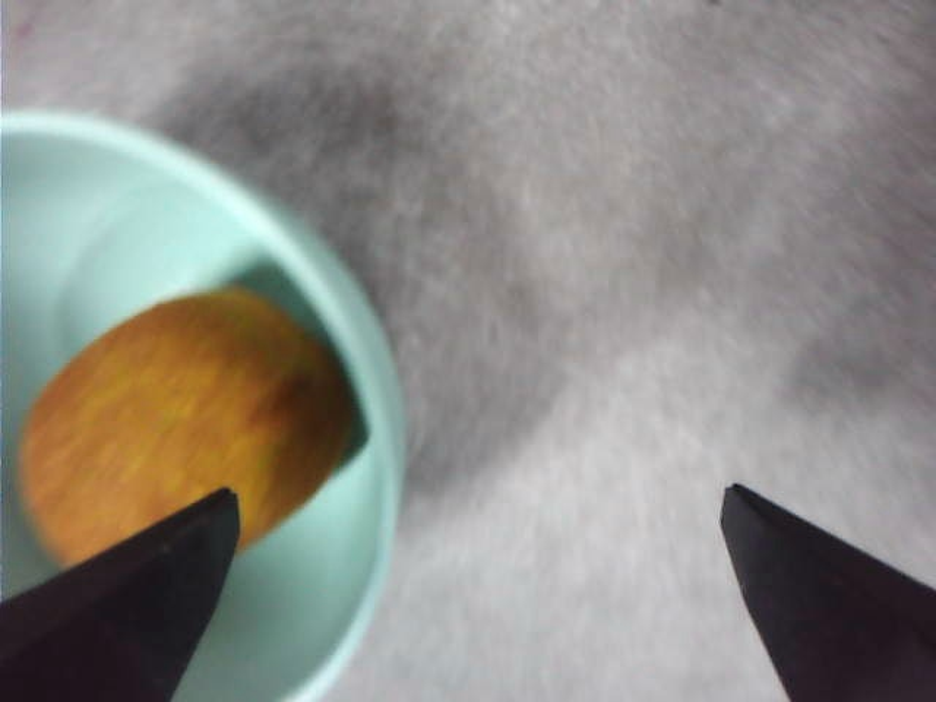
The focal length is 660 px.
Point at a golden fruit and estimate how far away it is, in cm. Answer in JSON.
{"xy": [182, 424], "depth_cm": 12.4}
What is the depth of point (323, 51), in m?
0.152
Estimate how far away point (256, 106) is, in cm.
15.7
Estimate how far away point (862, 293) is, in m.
0.144
